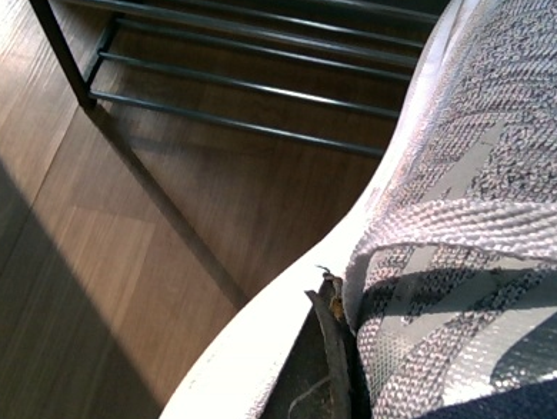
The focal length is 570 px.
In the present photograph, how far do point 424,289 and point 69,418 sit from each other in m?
0.573

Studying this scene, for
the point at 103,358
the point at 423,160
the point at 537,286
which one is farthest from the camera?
the point at 103,358

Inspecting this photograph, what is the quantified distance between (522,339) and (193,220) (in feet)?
1.951

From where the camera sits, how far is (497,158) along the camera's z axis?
0.277 ft

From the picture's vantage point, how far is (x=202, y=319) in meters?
0.602

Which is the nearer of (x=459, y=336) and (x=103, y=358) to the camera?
(x=459, y=336)

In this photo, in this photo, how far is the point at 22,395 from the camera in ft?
1.896

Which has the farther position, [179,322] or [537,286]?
[179,322]

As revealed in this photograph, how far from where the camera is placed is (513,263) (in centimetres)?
7.1

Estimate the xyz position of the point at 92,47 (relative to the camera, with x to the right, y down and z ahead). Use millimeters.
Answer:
(-240, -208, 730)

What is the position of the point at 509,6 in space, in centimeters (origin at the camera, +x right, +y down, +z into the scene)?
(4.8, -4.2, 11.3)

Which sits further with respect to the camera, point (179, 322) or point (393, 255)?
point (179, 322)

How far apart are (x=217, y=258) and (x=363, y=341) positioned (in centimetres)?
55.5

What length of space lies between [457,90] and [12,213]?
64.0 centimetres

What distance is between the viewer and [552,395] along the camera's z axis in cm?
6.0

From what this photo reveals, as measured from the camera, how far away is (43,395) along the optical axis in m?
0.578

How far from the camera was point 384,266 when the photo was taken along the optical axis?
84mm

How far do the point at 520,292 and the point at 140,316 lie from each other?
1.874ft

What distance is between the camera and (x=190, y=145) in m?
0.690

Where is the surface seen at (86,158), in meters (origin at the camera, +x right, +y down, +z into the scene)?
(-0.227, -0.062, 0.681)

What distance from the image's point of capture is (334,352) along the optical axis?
7.6cm

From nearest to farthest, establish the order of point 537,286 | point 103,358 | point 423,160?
point 537,286, point 423,160, point 103,358

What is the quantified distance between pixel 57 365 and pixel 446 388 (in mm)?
589
